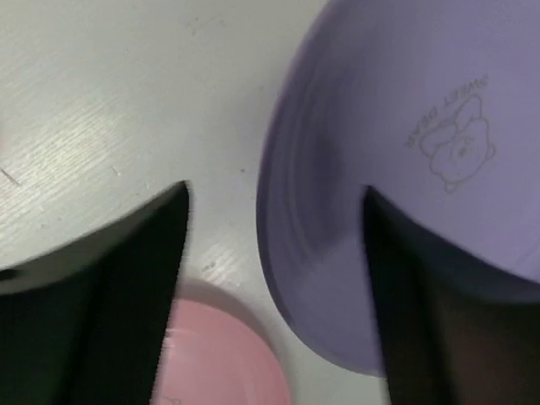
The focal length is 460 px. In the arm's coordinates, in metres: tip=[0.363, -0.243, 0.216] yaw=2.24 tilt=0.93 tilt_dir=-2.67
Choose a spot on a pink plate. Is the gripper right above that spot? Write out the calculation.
Pink plate: pixel (218, 369)
Where the gripper would land: (273, 191)
Error right in the image ≈ 0.004 m
Error up in the image ≈ -0.153 m
Image right, in the arm's axes = (cos(yaw), sin(yaw)) = (cos(2.24), sin(2.24)) = (-0.620, 0.784)
Image up, in the arm's axes = (-sin(yaw), cos(yaw)) = (-0.784, -0.620)
Move = error right * image right + error up * image up = 0.004 * (-0.620, 0.784) + (-0.153) * (-0.784, -0.620) = (0.117, 0.098) m
Target = tip + move = (0.363, -0.243) + (0.117, 0.098) = (0.480, -0.145) m
Length of the move = sqrt(0.117^2 + 0.098^2) = 0.153 m
Lined up (within 0.02 m)? 0.153 >= 0.02, so no
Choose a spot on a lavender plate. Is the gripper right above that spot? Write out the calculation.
Lavender plate: pixel (479, 78)
Where the gripper would land: (273, 191)
Error right in the image ≈ 0.087 m
Error up in the image ≈ 0.044 m
Image right, in the arm's axes = (cos(yaw), sin(yaw)) = (cos(2.24), sin(2.24)) = (-0.620, 0.784)
Image up, in the arm's axes = (-sin(yaw), cos(yaw)) = (-0.784, -0.620)
Move = error right * image right + error up * image up = 0.087 * (-0.620, 0.784) + 0.044 * (-0.784, -0.620) = (-0.088, 0.041) m
Target = tip + move = (0.363, -0.243) + (-0.088, 0.041) = (0.275, -0.202) m
Length of the move = sqrt((-0.088)^2 + 0.041^2) = 0.097 m
Lined up (within 0.02 m)? 0.097 >= 0.02, so no
